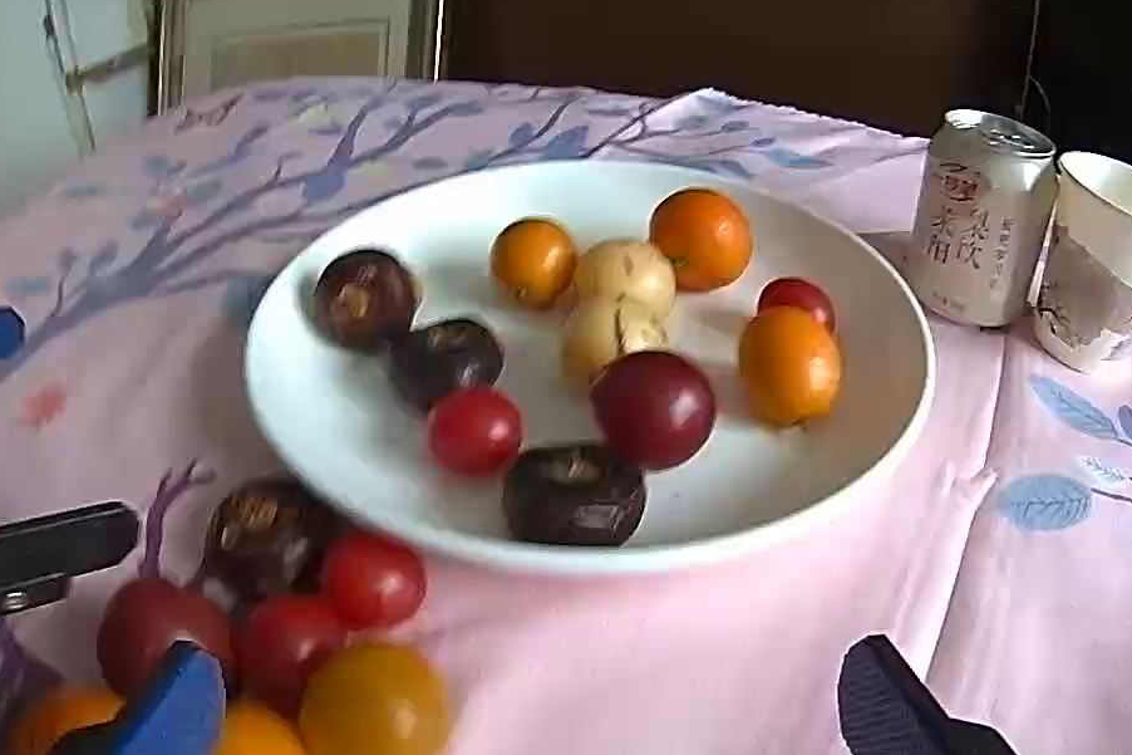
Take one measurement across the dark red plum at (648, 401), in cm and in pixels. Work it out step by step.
Real size ≈ 3.8 cm
Edges: (612, 365), (698, 451)
Apparent size = √((698 - 612)² + (451 - 365)²) = 122 px
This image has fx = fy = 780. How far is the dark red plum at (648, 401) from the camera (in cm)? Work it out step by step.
Distance = focal length × real size / apparent size = 780 × 3.8 / 122 = 24.3 cm
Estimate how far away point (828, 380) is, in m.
0.255
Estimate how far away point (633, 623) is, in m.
0.216
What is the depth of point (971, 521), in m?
0.231
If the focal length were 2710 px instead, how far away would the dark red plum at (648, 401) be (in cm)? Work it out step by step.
Distance = focal length × real size / apparent size = 2710 × 3.8 / 122 = 84.4 cm
